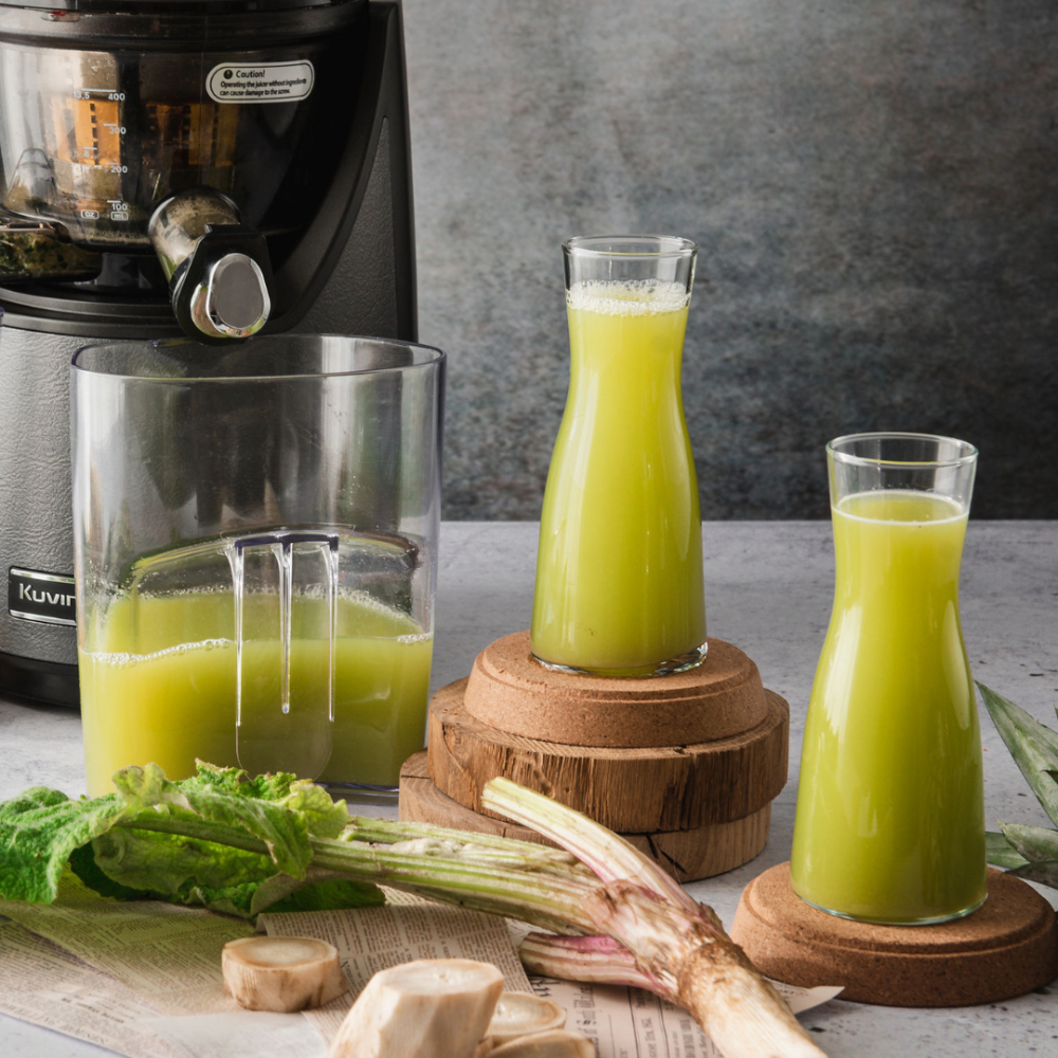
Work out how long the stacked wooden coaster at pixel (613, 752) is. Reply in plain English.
The real-world length of the stacked wooden coaster at pixel (613, 752) comes to approximately 12cm.
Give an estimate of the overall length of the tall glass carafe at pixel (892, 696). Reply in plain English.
The longest side of the tall glass carafe at pixel (892, 696) is approximately 15cm.
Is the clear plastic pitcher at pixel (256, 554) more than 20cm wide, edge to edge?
nope
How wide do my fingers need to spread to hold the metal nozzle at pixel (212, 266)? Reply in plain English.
The metal nozzle at pixel (212, 266) has a width of 4cm.
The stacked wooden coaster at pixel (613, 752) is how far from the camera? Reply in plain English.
The stacked wooden coaster at pixel (613, 752) lies at roughly 82cm from the camera.
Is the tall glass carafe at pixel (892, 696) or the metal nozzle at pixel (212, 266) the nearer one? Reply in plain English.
Weighing the tall glass carafe at pixel (892, 696) against the metal nozzle at pixel (212, 266) for camera distance, the nearer is the tall glass carafe.
